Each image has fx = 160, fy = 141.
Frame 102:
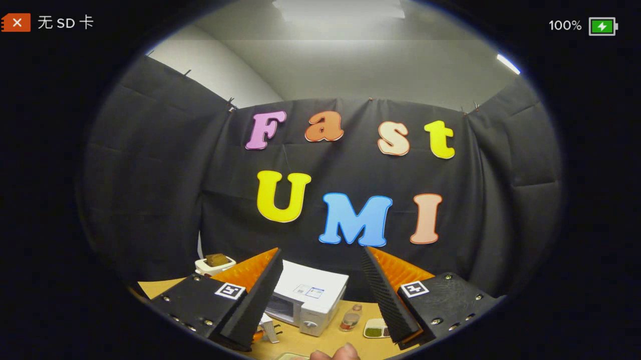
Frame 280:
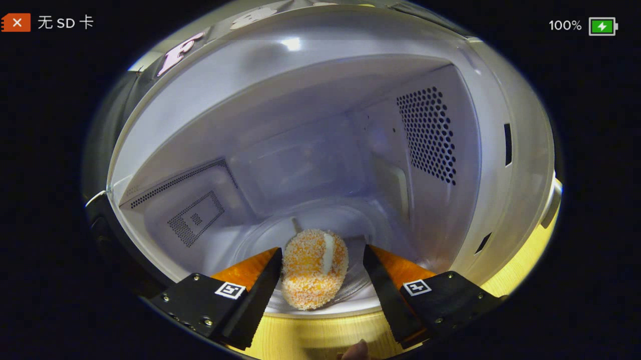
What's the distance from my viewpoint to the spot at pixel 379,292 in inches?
It's roughly 3.3 inches from the lens.
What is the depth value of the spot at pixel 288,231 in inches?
Close to 9.4 inches.
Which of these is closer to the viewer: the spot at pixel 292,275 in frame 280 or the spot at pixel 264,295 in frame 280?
That's the spot at pixel 264,295 in frame 280.
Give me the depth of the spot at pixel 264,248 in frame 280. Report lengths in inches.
About 8.3 inches.
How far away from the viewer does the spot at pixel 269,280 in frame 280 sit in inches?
Its depth is about 3.7 inches.
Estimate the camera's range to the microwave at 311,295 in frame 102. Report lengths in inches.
Roughly 14.4 inches.
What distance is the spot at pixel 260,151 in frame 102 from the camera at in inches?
Depth: 36.1 inches.
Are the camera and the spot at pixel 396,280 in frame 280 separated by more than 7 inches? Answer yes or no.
No
